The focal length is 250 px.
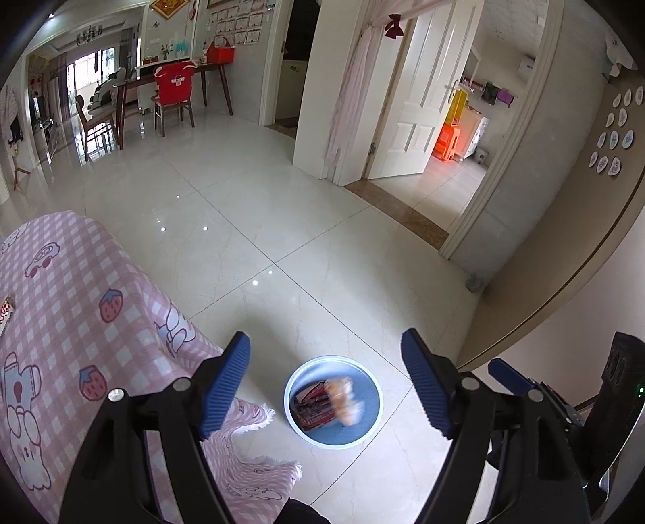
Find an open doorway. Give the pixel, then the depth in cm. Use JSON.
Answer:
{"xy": [427, 134], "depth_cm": 175.8}

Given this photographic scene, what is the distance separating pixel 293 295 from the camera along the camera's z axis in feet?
3.33

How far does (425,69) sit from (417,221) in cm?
113.4

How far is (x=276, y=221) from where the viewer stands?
4.235ft

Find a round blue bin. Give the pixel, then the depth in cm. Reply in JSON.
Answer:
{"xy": [365, 433], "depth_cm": 49.4}

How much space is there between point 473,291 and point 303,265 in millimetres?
960

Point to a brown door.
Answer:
(563,250)

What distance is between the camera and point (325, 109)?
4.273 ft

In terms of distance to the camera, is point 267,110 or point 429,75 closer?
point 429,75

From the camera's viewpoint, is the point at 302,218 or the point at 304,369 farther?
the point at 302,218

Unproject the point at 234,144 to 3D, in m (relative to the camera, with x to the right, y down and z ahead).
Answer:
(-0.790, -1.084, 1.861)

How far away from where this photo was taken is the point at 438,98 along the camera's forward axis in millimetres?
1483

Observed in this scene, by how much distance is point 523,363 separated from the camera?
1.722 ft

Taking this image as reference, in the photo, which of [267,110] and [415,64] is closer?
[415,64]

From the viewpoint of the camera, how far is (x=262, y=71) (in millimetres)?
1834

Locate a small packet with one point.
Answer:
(6, 312)

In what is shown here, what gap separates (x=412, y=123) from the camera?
156.9 cm

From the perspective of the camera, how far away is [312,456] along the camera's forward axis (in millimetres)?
628

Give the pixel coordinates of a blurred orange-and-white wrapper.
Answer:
(345, 400)

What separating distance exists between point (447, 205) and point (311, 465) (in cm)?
199.0

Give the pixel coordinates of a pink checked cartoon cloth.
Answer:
(68, 323)

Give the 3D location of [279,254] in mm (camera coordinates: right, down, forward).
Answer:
(-212, -67, 1142)

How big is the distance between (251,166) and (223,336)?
1285 millimetres
